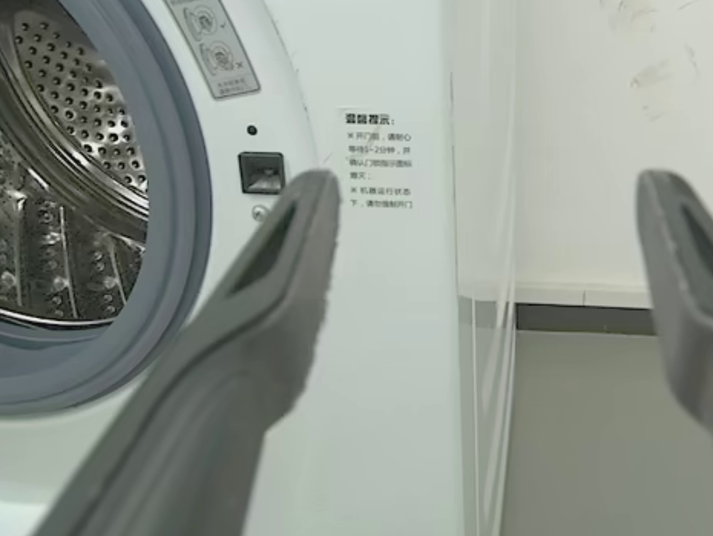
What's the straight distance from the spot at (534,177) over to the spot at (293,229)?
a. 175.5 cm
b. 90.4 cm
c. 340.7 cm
b.
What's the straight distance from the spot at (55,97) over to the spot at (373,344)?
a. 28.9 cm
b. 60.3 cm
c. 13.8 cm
b.
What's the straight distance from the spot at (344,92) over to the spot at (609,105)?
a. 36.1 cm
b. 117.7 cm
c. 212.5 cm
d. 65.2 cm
d.
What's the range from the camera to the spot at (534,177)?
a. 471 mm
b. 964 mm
b.
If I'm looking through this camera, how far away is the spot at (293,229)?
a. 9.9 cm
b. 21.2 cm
a.
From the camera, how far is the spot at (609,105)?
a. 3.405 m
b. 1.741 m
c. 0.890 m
c.
